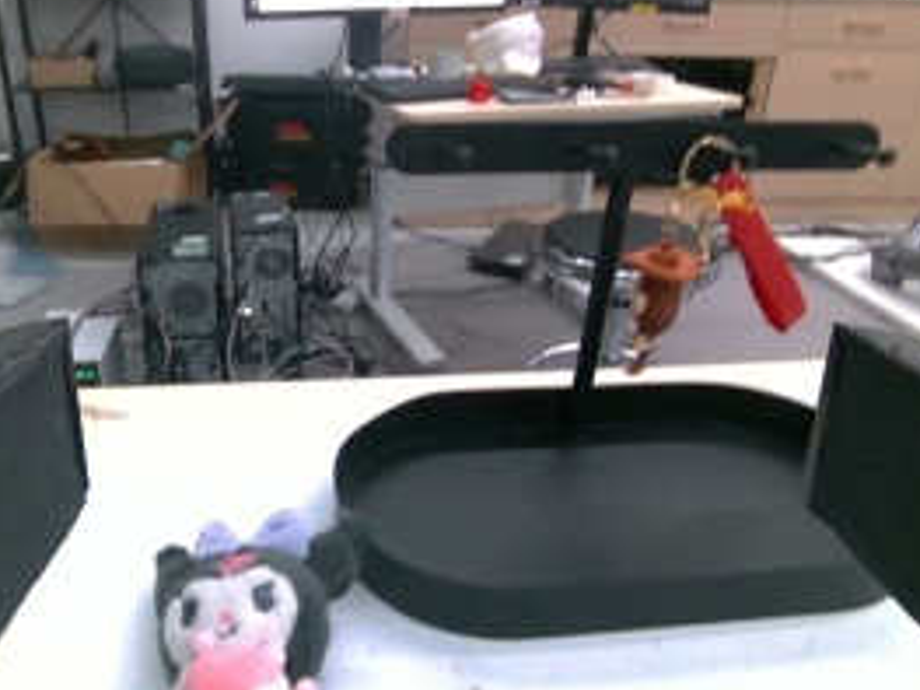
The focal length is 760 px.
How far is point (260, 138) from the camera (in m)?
2.82
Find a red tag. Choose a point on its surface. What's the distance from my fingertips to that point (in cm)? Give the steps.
Where the fingertips would meet: at (432, 358), depth: about 11.4 cm
Red tag: at (771, 278), depth: about 35.5 cm
Forward = object depth - fingertip depth = 35.5 - 11.4 = 24.1 cm
Right of the fingertips: about 17.9 cm
Down from the fingertips: about -2.1 cm
Total distance = sqrt(forward^2 + right^2 + down^2) = sqrt(24.1^2 + 17.9^2 + (-2.1)^2) = 30.1 cm
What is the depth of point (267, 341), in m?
1.80
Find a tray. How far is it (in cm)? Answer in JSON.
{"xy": [627, 523], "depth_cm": 39.2}
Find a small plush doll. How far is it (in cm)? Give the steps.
Pixel: (246, 593)
Edge pixels: (159, 619), (327, 619)
Size in pixels = 327 - 159 = 168 px
Physical size: about 6.2 cm
Distance = focal length * physical size / size in pixels = 760 * 6.2 / 168 = 28.0 cm
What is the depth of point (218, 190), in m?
2.90
